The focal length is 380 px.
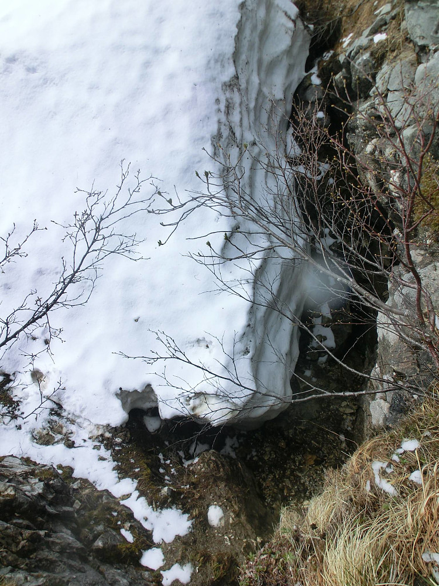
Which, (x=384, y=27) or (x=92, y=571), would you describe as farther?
(x=384, y=27)

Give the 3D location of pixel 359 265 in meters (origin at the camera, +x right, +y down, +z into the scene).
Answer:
(1.78, -0.36, 4.87)

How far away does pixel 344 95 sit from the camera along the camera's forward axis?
523cm

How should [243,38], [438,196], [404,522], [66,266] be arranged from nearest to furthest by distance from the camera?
[404,522] → [438,196] → [66,266] → [243,38]

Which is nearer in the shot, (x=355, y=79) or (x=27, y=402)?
(x=27, y=402)

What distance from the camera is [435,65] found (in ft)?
12.1

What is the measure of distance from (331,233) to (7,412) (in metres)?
4.56

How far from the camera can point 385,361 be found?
4035mm

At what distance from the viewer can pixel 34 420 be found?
12.3ft

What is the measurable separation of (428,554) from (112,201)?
4.19 metres

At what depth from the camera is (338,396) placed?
471cm

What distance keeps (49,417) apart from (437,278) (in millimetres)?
4037

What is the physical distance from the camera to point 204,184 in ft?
14.2

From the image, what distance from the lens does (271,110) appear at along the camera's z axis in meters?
5.05

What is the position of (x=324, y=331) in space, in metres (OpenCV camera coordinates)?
(1.39, 0.51, 5.03)

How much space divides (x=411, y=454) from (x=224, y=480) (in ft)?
5.54

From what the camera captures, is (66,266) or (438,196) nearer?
(438,196)

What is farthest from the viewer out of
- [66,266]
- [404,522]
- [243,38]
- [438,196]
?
[243,38]

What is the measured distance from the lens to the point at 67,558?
2.81 metres

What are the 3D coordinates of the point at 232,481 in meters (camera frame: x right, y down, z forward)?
(0.12, 1.83, 3.69)

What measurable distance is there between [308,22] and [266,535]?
6821 mm

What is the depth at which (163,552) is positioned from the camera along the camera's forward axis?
317cm

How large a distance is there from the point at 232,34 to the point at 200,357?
4127 millimetres
